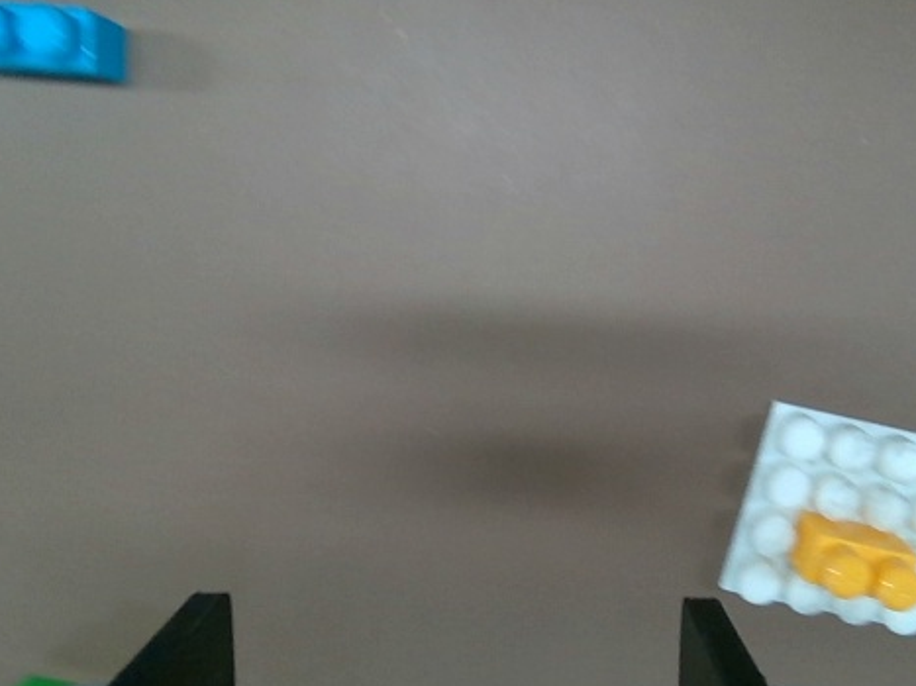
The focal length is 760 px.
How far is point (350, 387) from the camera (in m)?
0.465
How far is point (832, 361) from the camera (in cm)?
46.6
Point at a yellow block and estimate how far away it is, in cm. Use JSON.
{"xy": [858, 561], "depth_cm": 43.1}
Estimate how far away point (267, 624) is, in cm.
49.1
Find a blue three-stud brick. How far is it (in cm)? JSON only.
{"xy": [24, 38], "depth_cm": 38.2}
